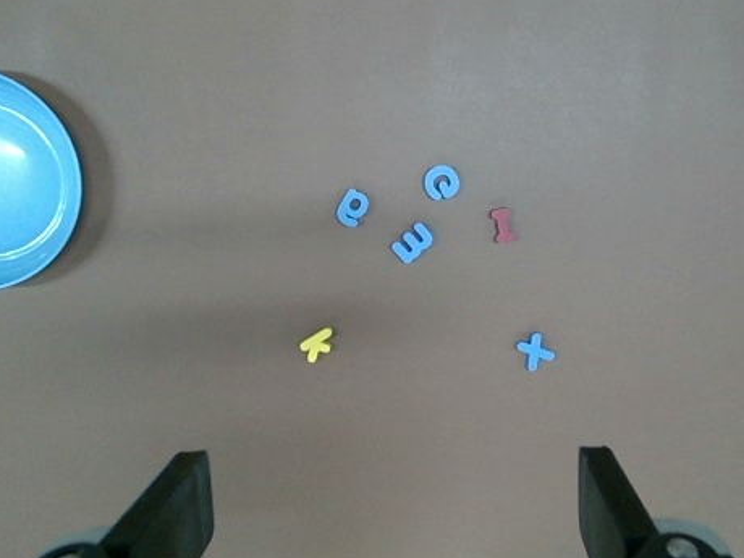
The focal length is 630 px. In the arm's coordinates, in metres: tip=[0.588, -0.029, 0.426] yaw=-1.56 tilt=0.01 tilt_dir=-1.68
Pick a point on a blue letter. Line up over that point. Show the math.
Blue letter: at (410, 248)
Where the gripper would land: (415, 241)
Gap right in the picture ~ -0.005 m
Gap up in the picture ~ -0.006 m
Picture right, in the arm's axes = (cos(yaw), sin(yaw)) = (cos(-1.56), sin(-1.56)) = (0.011, -1.000)
Picture up, in the arm's axes = (-sin(yaw), cos(yaw)) = (1.000, 0.011)
Move = gap right * picture right + gap up * picture up = -0.005 * (0.011, -1.000) + (-0.006) * (1.000, 0.011) = (-0.006, 0.005) m
Goal = tip + move = (0.588, -0.029) + (-0.006, 0.005) = (0.582, -0.024) m
Length of the move = sqrt((-0.006)**2 + 0.005**2) = 0.008 m
Lined up before moving (within 0.02 m)? 0.008 < 0.02, so yes
